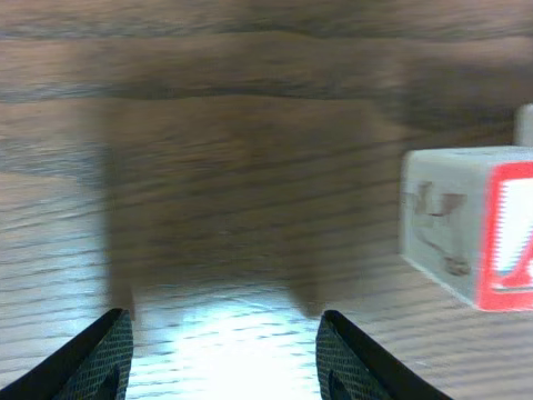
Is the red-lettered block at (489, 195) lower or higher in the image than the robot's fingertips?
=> Higher.
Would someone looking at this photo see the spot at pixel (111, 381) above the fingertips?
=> No.
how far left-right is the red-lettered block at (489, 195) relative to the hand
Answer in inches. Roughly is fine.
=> Right by 2 inches.
